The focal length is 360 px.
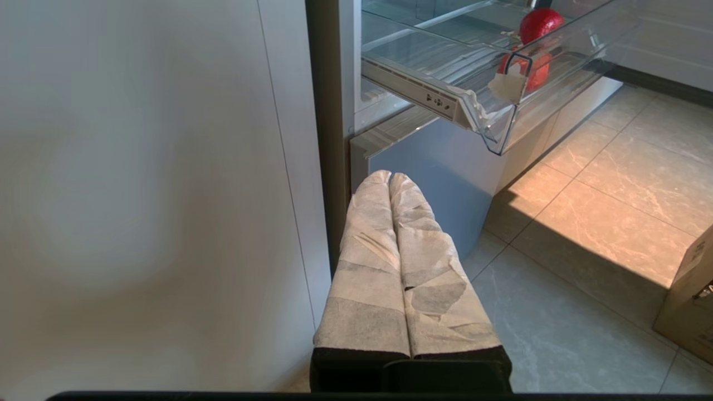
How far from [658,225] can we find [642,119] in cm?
88.5

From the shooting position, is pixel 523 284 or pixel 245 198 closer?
pixel 245 198

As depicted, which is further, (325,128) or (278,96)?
(325,128)

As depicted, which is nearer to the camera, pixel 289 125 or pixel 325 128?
pixel 289 125

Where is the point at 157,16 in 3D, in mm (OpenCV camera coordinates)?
(-186, -178, 339)

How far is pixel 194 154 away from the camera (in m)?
0.439

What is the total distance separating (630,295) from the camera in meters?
1.266

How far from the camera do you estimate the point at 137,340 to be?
0.527 metres

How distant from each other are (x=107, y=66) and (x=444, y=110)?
40.1 centimetres

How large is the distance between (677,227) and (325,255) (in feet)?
5.064

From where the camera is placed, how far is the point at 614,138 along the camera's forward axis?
192.6cm

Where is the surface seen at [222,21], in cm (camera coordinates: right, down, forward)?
(-14.1, -19.5, 38.1)

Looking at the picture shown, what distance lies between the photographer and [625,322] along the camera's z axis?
1.196 metres

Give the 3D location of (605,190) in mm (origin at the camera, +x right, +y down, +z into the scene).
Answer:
(1135, -70, 1647)

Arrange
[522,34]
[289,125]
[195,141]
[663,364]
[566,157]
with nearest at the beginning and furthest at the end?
[195,141] → [289,125] → [522,34] → [663,364] → [566,157]

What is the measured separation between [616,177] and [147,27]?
197.7 cm

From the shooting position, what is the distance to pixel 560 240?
4.751 feet

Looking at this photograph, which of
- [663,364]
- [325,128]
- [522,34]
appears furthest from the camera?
[663,364]

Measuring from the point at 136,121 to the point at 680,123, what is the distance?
264.5 cm

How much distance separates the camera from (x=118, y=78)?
1.126 feet

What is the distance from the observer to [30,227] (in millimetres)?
357

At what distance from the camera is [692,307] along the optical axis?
3.437 ft

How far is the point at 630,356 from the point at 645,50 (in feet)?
3.046
